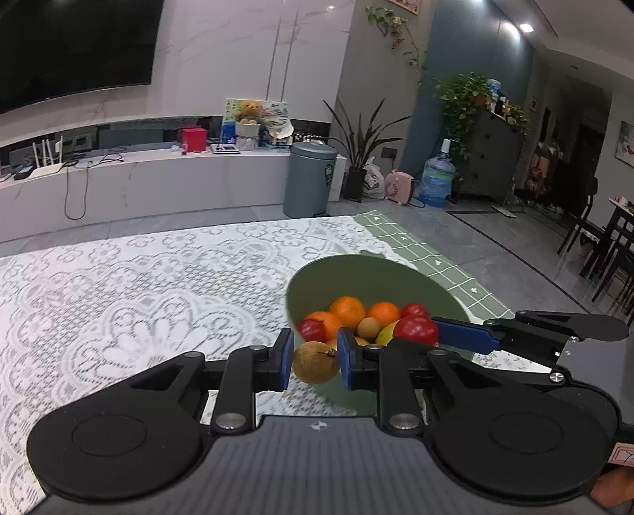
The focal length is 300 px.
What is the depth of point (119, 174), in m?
1.158
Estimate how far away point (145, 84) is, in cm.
116.4
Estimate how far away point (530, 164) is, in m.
3.625
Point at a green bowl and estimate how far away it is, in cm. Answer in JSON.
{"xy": [396, 273], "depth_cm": 35.8}
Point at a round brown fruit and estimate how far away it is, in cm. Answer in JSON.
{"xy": [315, 363], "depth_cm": 14.5}
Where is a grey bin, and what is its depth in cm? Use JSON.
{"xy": [309, 180], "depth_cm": 149.1}
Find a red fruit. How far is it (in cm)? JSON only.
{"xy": [416, 329], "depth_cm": 17.7}
